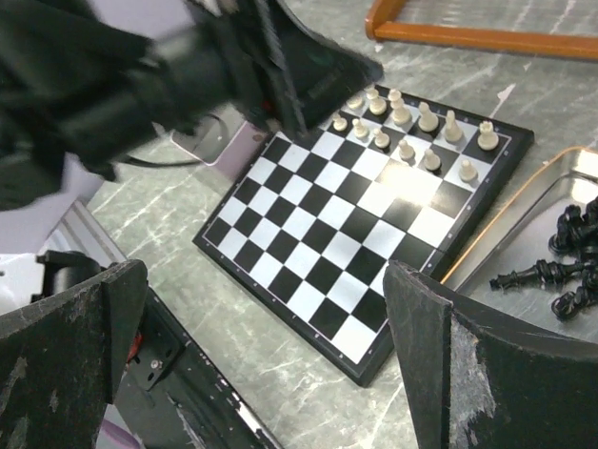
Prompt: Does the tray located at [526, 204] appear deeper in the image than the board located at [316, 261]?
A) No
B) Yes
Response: A)

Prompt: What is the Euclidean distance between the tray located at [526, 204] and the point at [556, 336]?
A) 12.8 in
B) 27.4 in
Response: A)

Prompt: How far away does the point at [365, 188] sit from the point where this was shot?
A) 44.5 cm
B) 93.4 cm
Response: A)

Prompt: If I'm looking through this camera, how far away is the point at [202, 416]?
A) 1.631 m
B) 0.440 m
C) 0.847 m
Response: B)

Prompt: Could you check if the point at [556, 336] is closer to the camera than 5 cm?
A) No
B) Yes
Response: A)

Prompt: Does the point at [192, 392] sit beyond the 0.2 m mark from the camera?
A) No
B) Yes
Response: B)

